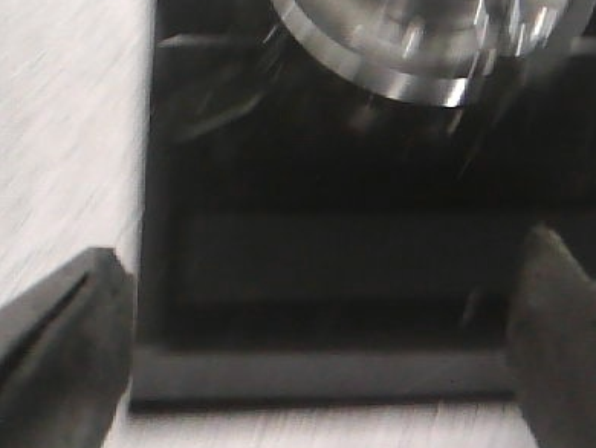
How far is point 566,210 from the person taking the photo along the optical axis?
0.349 m

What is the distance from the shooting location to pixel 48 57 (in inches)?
14.54

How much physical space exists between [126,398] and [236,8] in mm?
194

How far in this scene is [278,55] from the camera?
1.220 ft

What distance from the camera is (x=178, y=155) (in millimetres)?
353

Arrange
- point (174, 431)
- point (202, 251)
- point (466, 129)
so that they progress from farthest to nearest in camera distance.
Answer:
point (466, 129) > point (202, 251) > point (174, 431)

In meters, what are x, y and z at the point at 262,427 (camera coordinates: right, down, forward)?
(-0.014, 0.082, 0.318)

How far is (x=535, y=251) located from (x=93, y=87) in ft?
0.967

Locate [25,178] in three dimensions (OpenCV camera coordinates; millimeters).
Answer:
(-123, -21, 349)

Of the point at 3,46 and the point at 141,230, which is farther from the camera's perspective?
the point at 3,46

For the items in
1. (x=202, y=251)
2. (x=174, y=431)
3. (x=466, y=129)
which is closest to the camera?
(x=174, y=431)

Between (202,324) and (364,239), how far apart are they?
0.080 metres

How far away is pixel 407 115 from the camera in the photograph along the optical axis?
14.28 inches

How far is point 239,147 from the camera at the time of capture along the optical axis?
1.165ft

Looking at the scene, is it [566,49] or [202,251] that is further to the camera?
[566,49]

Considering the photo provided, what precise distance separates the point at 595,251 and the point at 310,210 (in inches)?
5.21

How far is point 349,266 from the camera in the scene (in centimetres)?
33.8

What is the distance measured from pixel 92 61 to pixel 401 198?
0.542ft

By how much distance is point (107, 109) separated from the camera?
36.1 centimetres

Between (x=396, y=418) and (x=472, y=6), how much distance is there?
193mm

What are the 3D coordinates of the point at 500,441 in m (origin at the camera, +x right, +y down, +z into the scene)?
(0.084, 0.089, 0.319)

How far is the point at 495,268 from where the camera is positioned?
1.113ft
